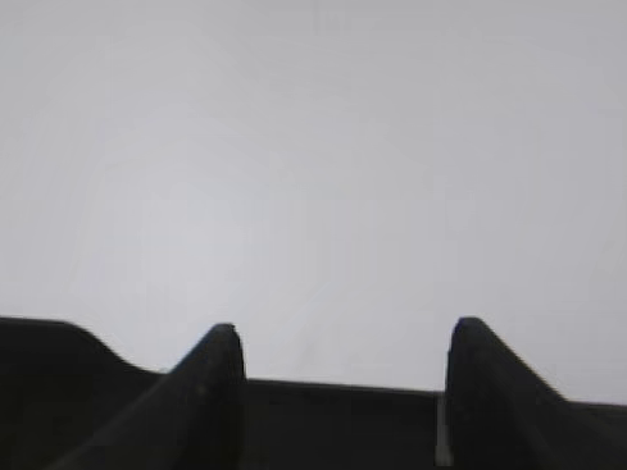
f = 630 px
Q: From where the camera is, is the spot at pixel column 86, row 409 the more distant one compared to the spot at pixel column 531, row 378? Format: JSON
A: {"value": true}
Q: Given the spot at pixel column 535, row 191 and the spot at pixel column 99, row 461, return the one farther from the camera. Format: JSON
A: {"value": "spot at pixel column 535, row 191"}
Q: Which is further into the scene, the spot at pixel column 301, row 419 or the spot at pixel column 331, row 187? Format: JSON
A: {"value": "spot at pixel column 331, row 187"}
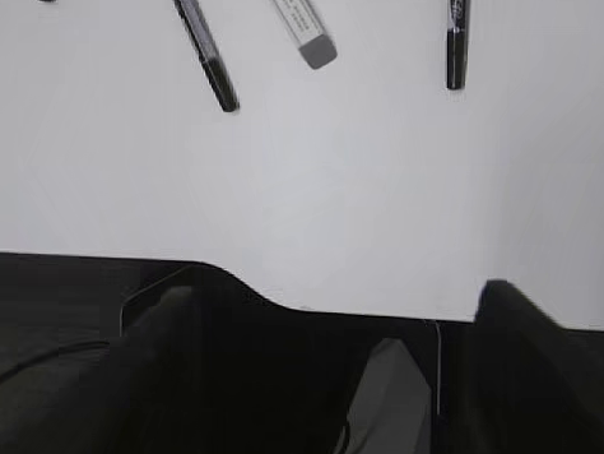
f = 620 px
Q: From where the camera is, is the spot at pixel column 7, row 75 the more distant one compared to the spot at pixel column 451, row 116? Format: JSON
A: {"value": true}
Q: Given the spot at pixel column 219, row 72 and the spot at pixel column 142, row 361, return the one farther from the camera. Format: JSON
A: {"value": "spot at pixel column 219, row 72"}
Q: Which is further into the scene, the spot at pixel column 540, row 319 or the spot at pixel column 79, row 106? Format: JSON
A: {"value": "spot at pixel column 79, row 106"}
